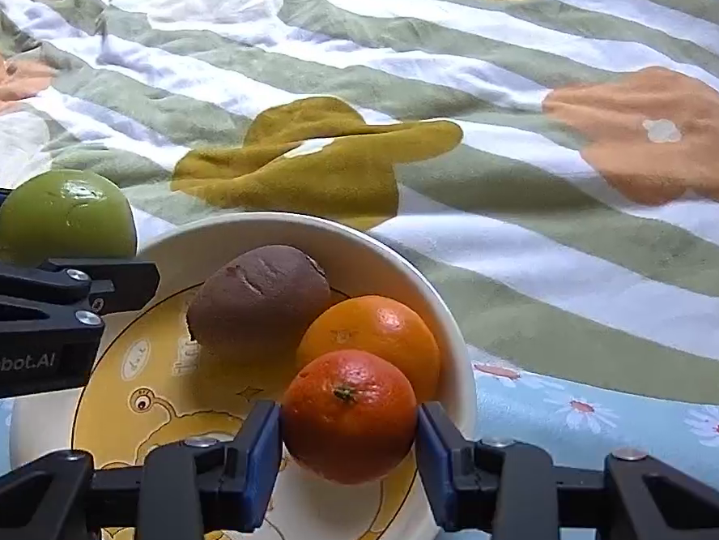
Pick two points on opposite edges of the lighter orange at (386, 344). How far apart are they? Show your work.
True size ≈ 5.3 cm
Edge pixels: (313, 323), (443, 361)
Size in pixels = √((443 - 313)² + (361 - 323)²) = 135 px
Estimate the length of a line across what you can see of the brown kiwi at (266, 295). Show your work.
True size ≈ 6.1 cm
Edge pixels: (215, 357), (303, 252)
Size in pixels = √((303 - 215)² + (357 - 252)²) = 137 px
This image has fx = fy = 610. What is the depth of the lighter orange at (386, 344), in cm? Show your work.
Depth = focal length · true size / size in pixels = 610 · 5.3 / 135 = 23.9 cm
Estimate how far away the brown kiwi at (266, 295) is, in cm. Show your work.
Depth = focal length · true size / size in pixels = 610 · 6.1 / 137 = 27.2 cm
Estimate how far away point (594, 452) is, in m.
0.238
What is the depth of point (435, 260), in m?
0.532
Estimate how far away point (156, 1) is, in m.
0.913
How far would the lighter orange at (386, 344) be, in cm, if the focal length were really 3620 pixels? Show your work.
Depth = focal length · true size / size in pixels = 3620 · 5.3 / 135 = 142.1 cm
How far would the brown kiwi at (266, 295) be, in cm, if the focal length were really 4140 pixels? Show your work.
Depth = focal length · true size / size in pixels = 4140 · 6.1 / 137 = 184.3 cm
